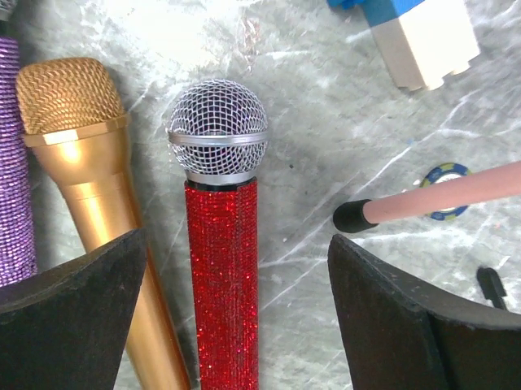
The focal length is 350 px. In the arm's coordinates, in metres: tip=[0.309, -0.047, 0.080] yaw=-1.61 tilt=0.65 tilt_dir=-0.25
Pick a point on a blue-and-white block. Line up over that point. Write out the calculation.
Blue-and-white block: pixel (420, 36)
Spot straight below the gripper: (230, 217)
Error right in the picture ~ 0.096 m
Error up in the picture ~ 0.089 m
Picture right, in the arm's axes = (cos(yaw), sin(yaw)) = (cos(-1.61), sin(-1.61)) = (-0.039, -0.999)
Picture up, in the arm's axes = (-sin(yaw), cos(yaw)) = (0.999, -0.039)
Move = error right * picture right + error up * picture up = 0.096 * (-0.039, -0.999) + 0.089 * (0.999, -0.039) = (0.085, -0.099) m
New position = tip + move = (0.309, -0.047) + (0.085, -0.099) = (0.394, -0.146) m
Distance to move = sqrt(0.085**2 + (-0.099)**2) = 0.130 m
Lined up before the move (within 0.02 m)? 0.130 >= 0.02, so no
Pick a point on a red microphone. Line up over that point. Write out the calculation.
Red microphone: pixel (223, 268)
Spot straight below the gripper: (230, 217)
Error right in the picture ~ -0.004 m
Error up in the picture ~ -0.029 m
Picture right, in the arm's axes = (cos(yaw), sin(yaw)) = (cos(-1.61), sin(-1.61)) = (-0.039, -0.999)
Picture up, in the arm's axes = (-sin(yaw), cos(yaw)) = (0.999, -0.039)
Move = error right * picture right + error up * picture up = -0.004 * (-0.039, -0.999) + (-0.029) * (0.999, -0.039) = (-0.029, 0.005) m
New position = tip + move = (0.309, -0.047) + (-0.029, 0.005) = (0.280, -0.042) m
Distance to move = sqrt((-0.029)**2 + 0.005**2) = 0.029 m
Lined up before the move (within 0.02 m)? 0.029 >= 0.02, so no
